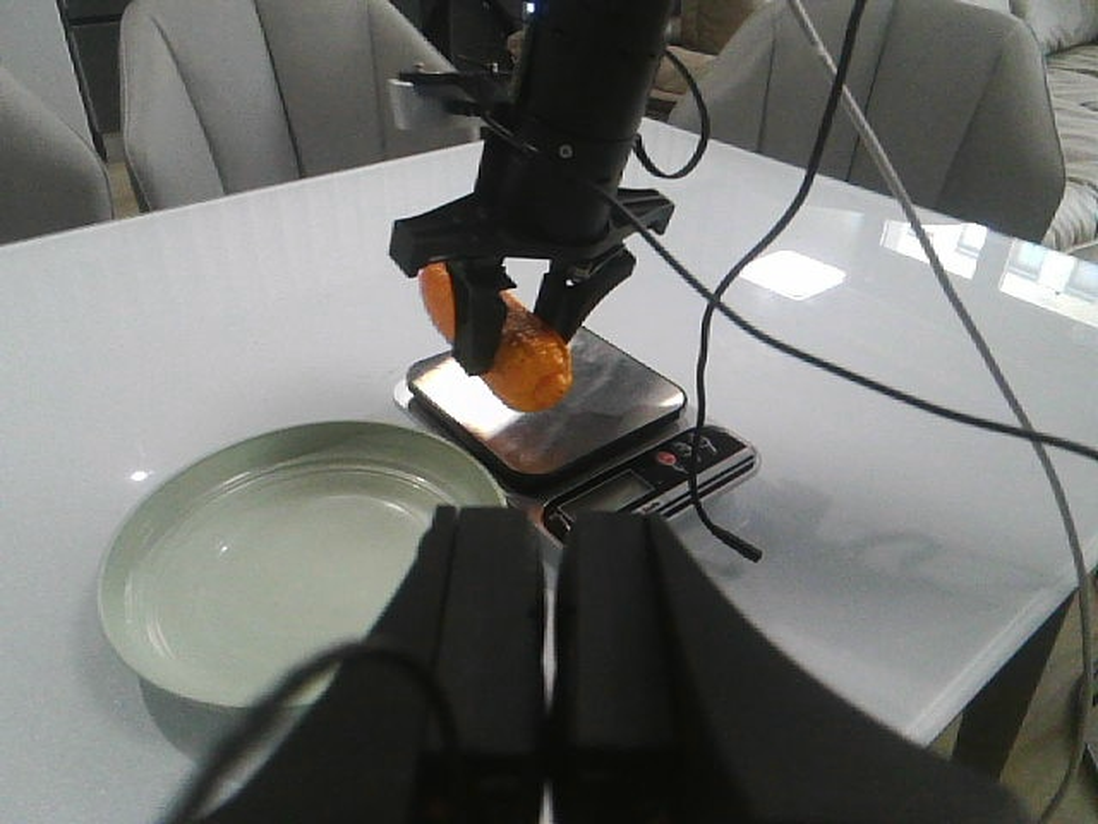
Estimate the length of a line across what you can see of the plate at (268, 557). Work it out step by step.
Actual span ≈ 19.1 cm
Edge pixels: (116, 647), (454, 444)
Span in pixels = √((454 - 116)² + (647 - 444)²) = 394 px
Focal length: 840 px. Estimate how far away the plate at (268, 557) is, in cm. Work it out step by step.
Depth = focal length · actual span / span in pixels = 840 · 19.1 / 394 = 40.7 cm
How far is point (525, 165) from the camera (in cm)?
36.8
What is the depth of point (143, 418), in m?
0.550
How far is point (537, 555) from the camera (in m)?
0.102
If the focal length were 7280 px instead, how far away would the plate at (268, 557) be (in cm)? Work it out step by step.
Depth = focal length · actual span / span in pixels = 7280 · 19.1 / 394 = 352.9 cm
